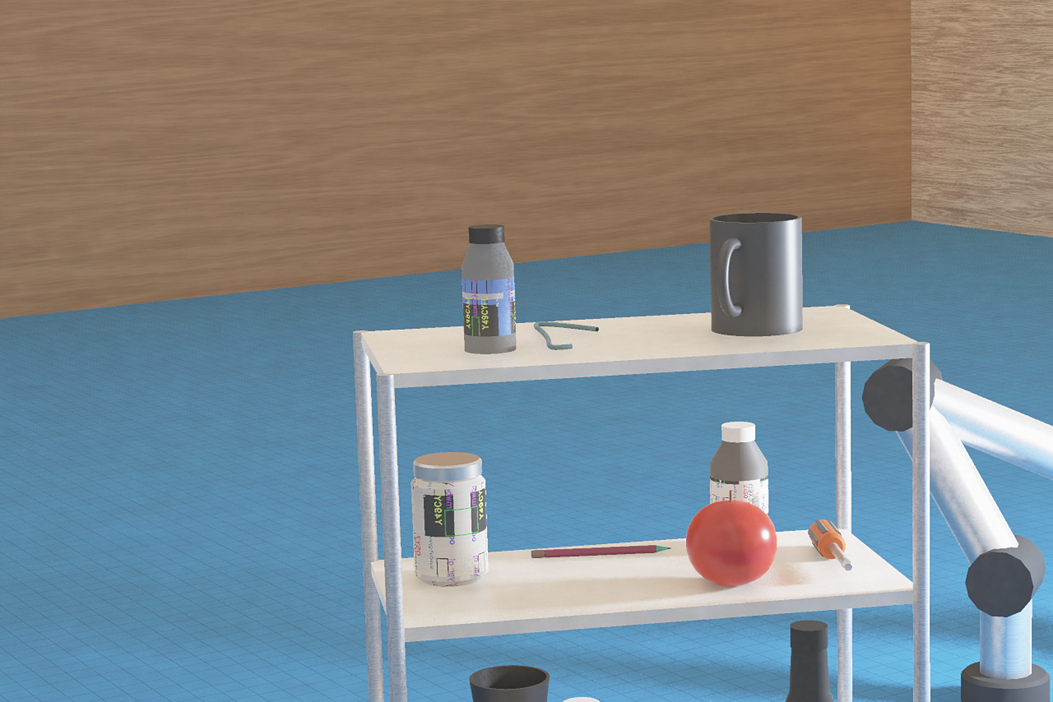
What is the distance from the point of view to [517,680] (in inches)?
87.09

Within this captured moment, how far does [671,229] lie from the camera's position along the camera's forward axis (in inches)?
240.62

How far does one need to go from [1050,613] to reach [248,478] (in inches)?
52.15

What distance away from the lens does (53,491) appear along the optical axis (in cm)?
341.7

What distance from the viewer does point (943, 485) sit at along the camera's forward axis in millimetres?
2278

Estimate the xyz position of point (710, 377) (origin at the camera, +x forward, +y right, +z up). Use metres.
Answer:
(4.179, 0.337, -0.049)

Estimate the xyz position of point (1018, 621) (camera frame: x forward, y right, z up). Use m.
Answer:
(2.278, 0.491, -0.271)

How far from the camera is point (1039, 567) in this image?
7.512ft

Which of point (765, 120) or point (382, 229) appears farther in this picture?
point (765, 120)

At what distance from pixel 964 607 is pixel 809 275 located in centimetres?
285.2

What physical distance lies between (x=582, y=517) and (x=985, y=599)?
0.963 metres

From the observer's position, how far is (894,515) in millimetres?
3110

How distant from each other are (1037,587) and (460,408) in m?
1.795

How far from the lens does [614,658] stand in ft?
8.235

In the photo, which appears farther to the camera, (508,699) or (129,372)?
(129,372)

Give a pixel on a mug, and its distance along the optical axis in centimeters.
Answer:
(756,274), 194.8 centimeters

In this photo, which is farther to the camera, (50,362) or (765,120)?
(765,120)

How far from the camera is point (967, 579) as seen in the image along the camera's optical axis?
227.4cm
